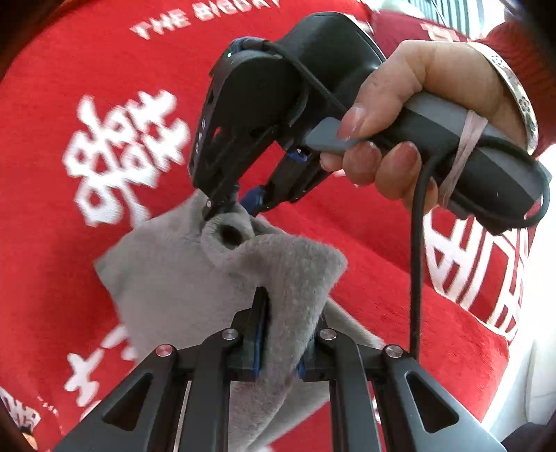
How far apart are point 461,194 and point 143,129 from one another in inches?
14.61

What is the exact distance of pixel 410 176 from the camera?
7.3 cm

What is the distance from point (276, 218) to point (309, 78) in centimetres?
25.1

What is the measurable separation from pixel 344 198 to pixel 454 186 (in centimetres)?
26.9

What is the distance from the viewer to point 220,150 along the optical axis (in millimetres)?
127

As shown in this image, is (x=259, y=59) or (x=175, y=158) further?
(x=175, y=158)

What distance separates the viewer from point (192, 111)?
11.24 inches

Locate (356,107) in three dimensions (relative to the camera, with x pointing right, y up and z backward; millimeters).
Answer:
(34, 56, -77)

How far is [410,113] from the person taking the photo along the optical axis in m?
0.070

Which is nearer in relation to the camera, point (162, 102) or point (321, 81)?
point (321, 81)

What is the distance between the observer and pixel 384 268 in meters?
0.252

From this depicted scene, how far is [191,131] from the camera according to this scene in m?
0.291

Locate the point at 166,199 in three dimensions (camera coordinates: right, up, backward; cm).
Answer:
(-16.6, 5.3, -28.1)

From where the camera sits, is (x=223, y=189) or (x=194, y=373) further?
(x=223, y=189)

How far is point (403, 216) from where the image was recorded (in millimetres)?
286

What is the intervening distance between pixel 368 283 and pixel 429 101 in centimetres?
22.0

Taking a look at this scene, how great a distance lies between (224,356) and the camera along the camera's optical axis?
67 mm

